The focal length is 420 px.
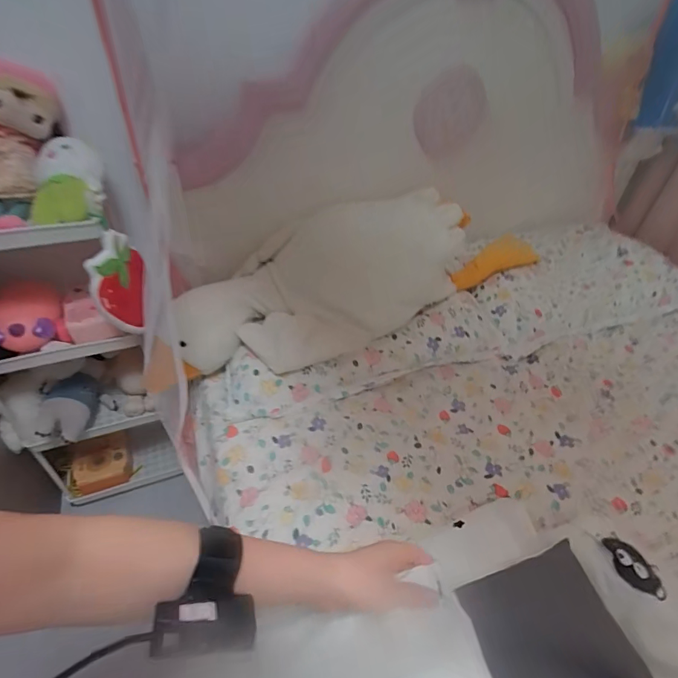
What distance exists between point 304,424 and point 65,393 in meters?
0.649

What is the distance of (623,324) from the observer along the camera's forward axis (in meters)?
1.138

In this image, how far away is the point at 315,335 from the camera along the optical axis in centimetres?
94.5

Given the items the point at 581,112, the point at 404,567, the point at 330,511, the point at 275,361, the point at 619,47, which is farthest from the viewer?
the point at 581,112

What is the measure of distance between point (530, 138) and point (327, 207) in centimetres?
61.6

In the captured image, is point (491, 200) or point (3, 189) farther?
point (491, 200)

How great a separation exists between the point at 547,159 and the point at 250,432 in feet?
3.689

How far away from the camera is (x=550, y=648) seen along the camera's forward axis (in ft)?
1.804

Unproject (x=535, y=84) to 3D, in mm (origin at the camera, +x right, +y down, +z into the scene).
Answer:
(486, -631, 1031)

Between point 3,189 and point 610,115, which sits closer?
point 3,189

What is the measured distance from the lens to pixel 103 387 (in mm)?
1153

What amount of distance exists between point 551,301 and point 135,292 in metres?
1.025

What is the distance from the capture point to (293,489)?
76.7 cm

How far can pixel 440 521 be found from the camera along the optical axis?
739 mm

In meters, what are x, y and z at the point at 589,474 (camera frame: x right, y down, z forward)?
(0.494, 0.267, 0.820)

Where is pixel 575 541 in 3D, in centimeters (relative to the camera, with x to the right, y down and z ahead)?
(38.2, 32.7, 67.2)

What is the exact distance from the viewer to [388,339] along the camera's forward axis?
99.7 cm

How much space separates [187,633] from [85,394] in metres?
0.968

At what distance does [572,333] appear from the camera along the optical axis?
3.632ft

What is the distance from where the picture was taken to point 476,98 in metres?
1.004

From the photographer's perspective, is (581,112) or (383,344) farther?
(581,112)

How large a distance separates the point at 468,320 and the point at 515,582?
0.610 meters

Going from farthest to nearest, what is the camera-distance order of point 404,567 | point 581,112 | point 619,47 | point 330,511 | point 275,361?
point 581,112 > point 619,47 > point 275,361 > point 330,511 > point 404,567
